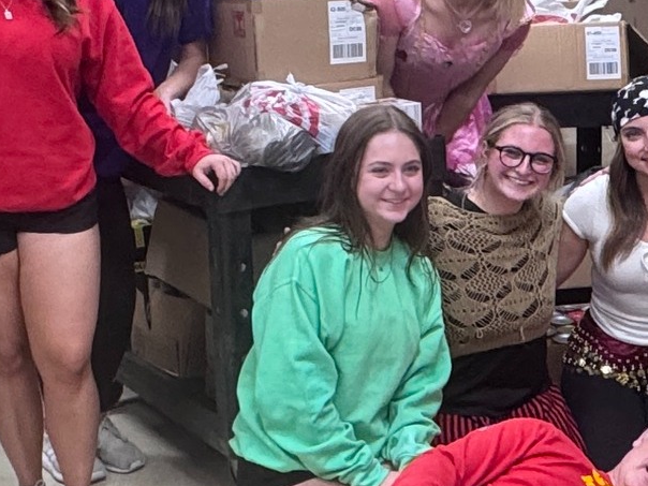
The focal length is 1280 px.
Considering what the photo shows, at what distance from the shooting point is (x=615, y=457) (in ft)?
8.30

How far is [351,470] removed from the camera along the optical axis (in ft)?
7.23

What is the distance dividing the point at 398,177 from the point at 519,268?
421 mm

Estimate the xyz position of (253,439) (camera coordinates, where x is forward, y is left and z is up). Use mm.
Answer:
(2282, 121, -343)

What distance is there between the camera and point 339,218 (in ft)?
7.40

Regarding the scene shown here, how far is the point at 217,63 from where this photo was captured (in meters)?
2.88

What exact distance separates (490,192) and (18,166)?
89 cm

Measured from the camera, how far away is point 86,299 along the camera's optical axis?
7.76 feet

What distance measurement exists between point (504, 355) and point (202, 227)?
2.22 feet

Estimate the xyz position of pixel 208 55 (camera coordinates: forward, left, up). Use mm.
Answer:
(2891, 257, 424)

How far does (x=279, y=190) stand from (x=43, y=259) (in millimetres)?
466

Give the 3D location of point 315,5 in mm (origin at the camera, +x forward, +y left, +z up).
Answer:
(2701, 15, 503)

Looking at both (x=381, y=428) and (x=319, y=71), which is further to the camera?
(x=319, y=71)

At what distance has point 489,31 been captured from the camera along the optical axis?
9.66ft

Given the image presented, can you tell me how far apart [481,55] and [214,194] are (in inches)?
34.6

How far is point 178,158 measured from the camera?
94.4 inches

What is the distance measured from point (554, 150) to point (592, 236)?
26 cm

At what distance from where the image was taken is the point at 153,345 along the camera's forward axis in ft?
10.2

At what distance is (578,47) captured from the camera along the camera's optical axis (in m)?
3.50

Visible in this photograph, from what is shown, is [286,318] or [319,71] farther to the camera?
[319,71]

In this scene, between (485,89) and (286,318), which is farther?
(485,89)
